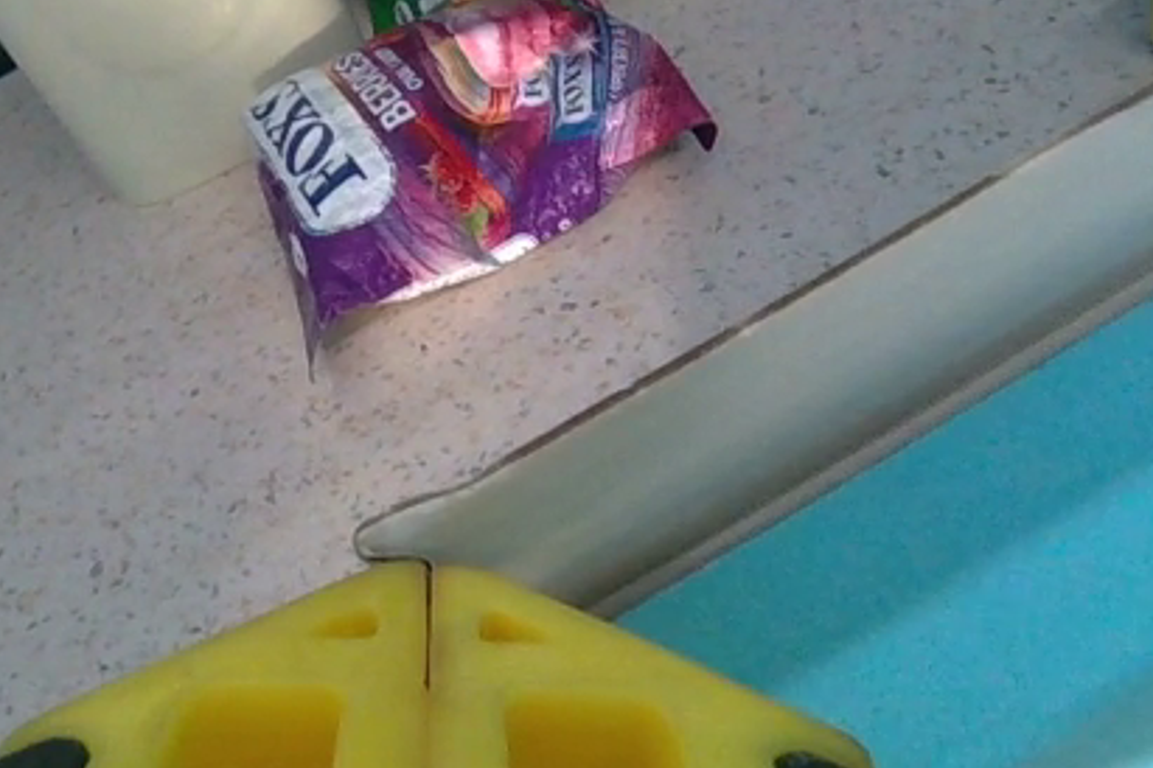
Q: Whats the length of the purple sweet packet
A: Looks like 0.133 meters.
Q: I want to know how far the purple sweet packet is from the camera.
A: Looks like 0.345 meters.
